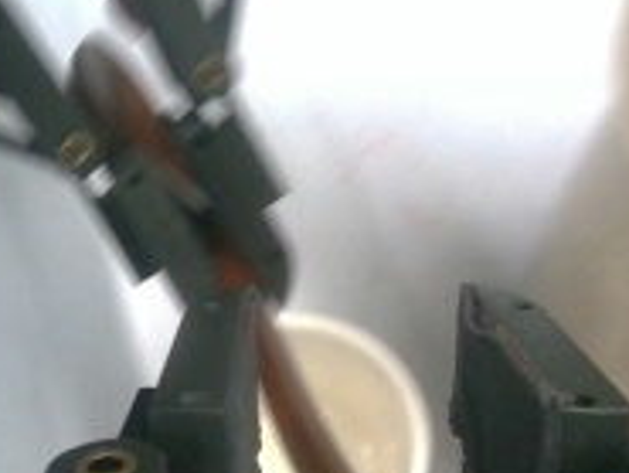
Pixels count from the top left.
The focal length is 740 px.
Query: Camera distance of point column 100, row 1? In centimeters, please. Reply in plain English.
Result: Point column 100, row 1 has a depth from the camera of 35.0 cm.
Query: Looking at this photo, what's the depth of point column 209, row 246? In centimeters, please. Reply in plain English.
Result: Relative to the camera, point column 209, row 246 sits at a depth of 14.5 cm.
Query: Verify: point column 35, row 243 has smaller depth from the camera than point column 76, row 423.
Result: No
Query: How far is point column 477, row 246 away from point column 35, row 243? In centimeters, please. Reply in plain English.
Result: In the real scene, point column 477, row 246 and point column 35, row 243 are separated by 17.0 cm, point to point.
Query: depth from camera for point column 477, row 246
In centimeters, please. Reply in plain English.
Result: The distance from the camera to point column 477, row 246 is 29.7 cm.
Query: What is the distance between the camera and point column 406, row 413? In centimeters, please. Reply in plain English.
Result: The camera sees point column 406, row 413 at a depth of 17.9 cm.
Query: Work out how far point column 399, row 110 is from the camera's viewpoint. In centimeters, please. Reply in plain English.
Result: Point column 399, row 110 appears at a camera distance of 33.5 cm.
